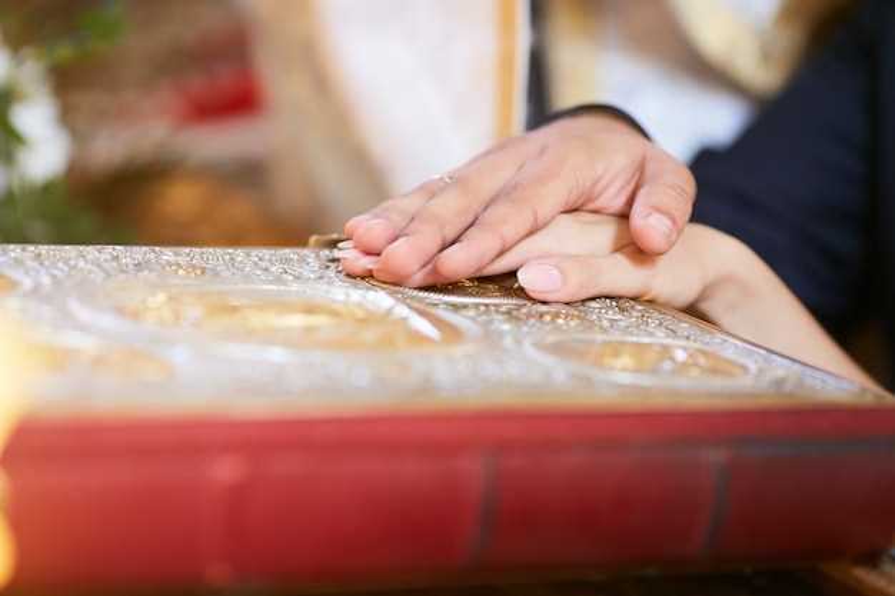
What's the depth of the gold circular medallion at pixel (285, 319) in this frame? Measure in cm. Answer in a sentence.
The distance from the camera to the gold circular medallion at pixel (285, 319) is 58.1cm.
